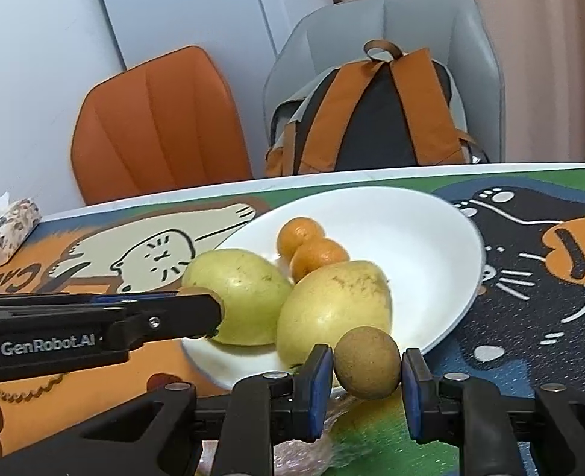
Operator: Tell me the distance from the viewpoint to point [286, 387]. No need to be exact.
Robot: about 0.11 m
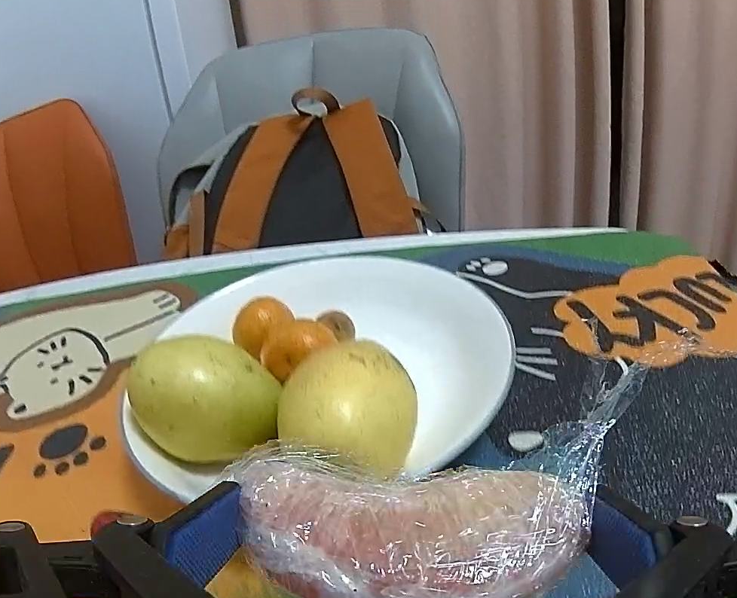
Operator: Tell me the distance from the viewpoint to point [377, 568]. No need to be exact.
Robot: about 0.10 m
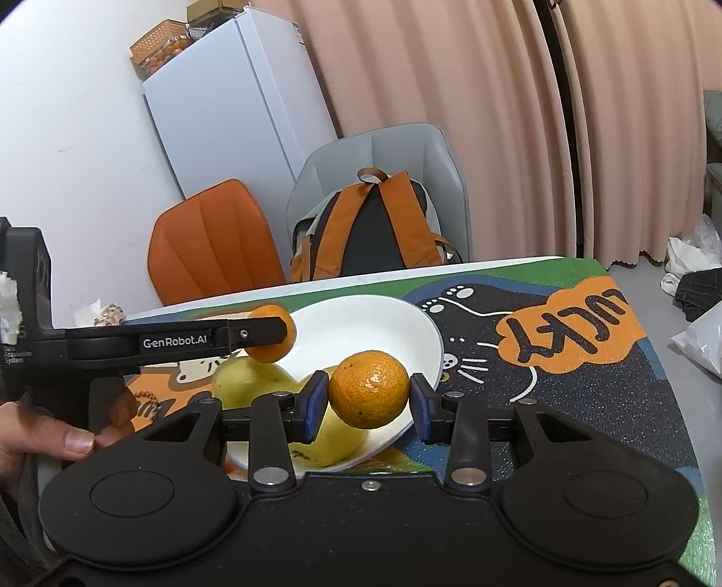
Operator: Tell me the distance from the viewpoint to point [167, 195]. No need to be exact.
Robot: about 1.09 m
